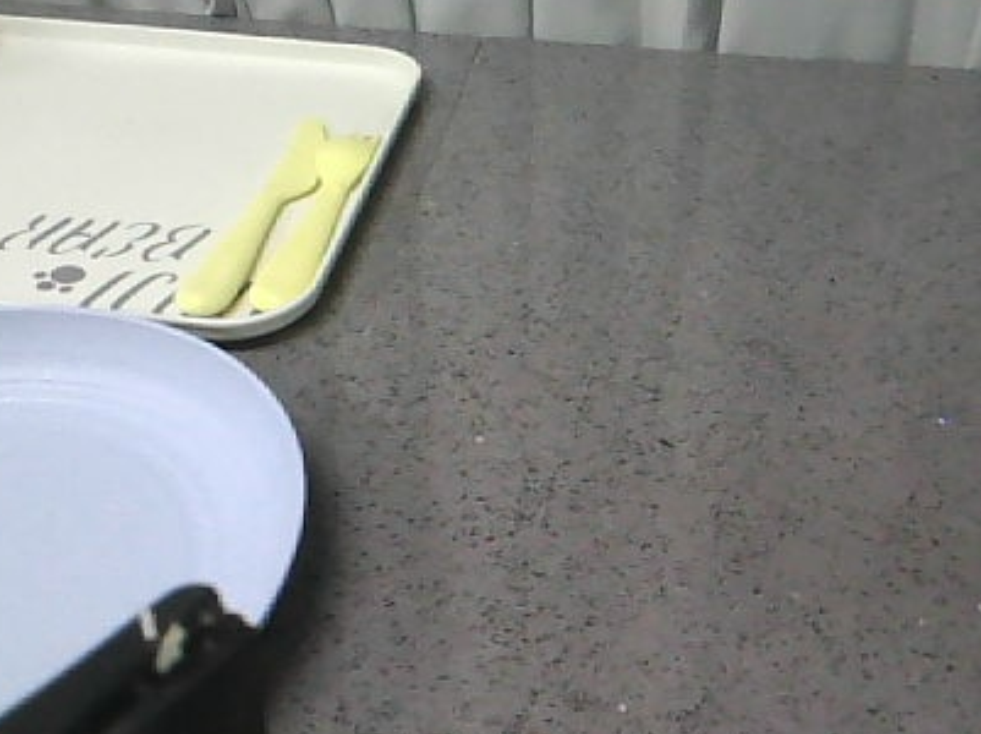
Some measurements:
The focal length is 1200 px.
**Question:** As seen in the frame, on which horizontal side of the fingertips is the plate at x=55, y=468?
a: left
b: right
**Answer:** a

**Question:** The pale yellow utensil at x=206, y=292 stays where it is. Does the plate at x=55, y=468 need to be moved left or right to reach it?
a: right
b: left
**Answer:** a

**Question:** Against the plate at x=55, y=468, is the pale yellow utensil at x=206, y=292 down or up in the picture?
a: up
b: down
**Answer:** a

